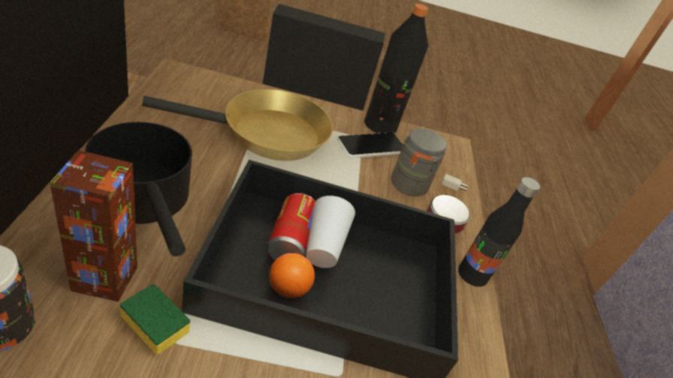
### Which sits further from the lens, the can at x=451, y=211 or the point at x=343, y=217?
The can at x=451, y=211.

### What's the distance to the point at x=362, y=295 from the camera position in meters? Roughly is fine.
0.83 m.

### Not the pixel distance, the real one: how far is the box at x=96, y=223 from the point at x=224, y=359 in meters? Roughly is fine.
0.26 m.

### Need to know if the point at x=55, y=235 is further from the camera than the box at x=96, y=223. True or false?
True.

### For this image, determine the depth of the sponge at x=155, y=319. (Unit: meters) Roughly is fine.
0.68 m.

